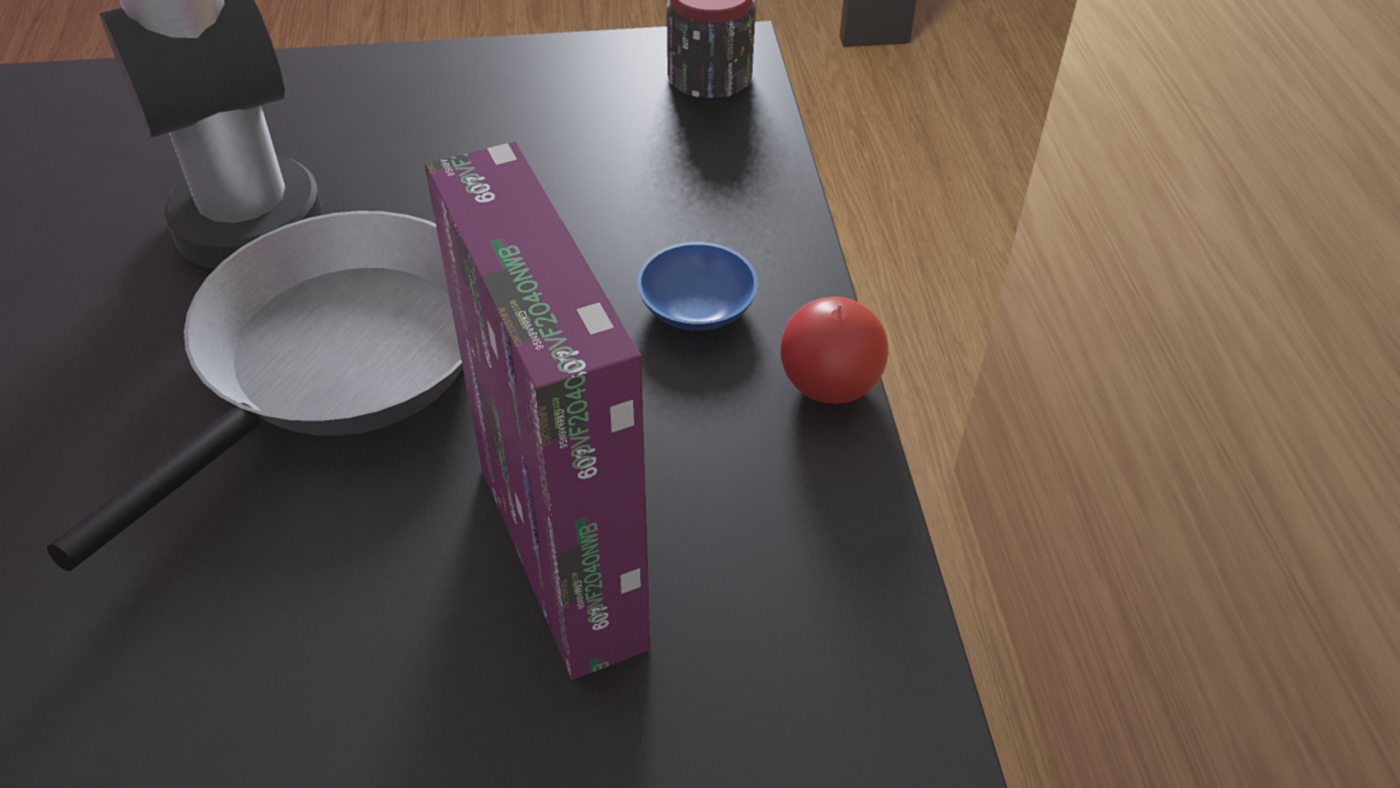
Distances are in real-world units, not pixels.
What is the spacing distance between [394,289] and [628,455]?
46.2 centimetres

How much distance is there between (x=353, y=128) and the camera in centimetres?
121.5

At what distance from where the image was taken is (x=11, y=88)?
1.25 m

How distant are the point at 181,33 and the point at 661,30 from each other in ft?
1.82

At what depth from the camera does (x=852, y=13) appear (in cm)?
281.7

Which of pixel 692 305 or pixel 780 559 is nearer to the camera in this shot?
pixel 780 559

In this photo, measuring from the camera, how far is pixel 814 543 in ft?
2.90

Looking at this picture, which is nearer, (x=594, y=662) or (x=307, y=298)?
(x=594, y=662)

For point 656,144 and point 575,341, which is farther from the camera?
point 656,144

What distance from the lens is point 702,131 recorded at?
1.22 metres

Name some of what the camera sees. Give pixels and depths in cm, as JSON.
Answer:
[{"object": "pan", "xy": [304, 347], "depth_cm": 100.5}]

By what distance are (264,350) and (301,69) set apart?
418 mm

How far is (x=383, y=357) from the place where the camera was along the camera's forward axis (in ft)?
3.28

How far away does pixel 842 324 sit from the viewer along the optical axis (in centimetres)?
92.8

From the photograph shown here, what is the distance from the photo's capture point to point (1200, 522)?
1.22 metres

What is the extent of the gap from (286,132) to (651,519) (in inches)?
23.49

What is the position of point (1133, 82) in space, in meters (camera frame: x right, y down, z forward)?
(0.452, -0.325, 1.282)

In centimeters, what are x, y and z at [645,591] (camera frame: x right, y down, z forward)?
(-3.4, 12.4, 77.1)
